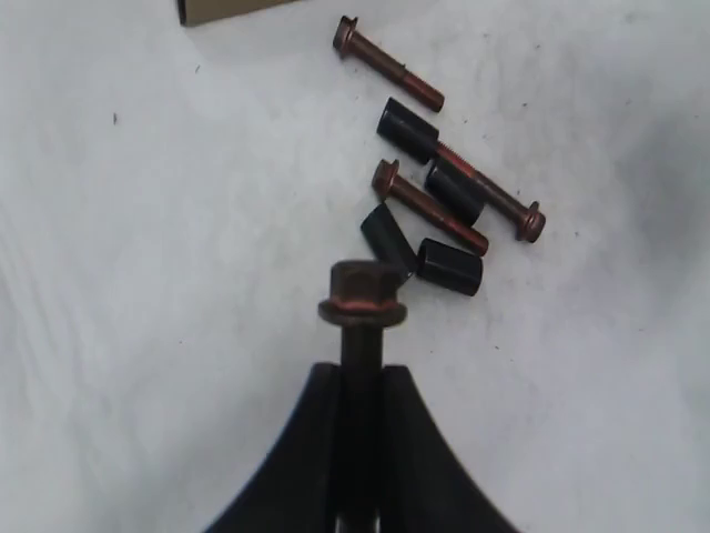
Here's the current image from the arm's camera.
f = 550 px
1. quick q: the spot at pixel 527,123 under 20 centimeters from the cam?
No.
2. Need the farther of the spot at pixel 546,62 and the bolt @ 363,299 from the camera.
The spot at pixel 546,62.
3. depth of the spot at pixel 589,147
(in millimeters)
Somewhere near 316 millimeters.
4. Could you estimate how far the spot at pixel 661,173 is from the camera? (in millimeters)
Looks like 322 millimeters.
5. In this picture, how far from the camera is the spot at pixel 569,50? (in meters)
0.334 meters from the camera.
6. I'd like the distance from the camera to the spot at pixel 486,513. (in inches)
Close to 2.9 inches.
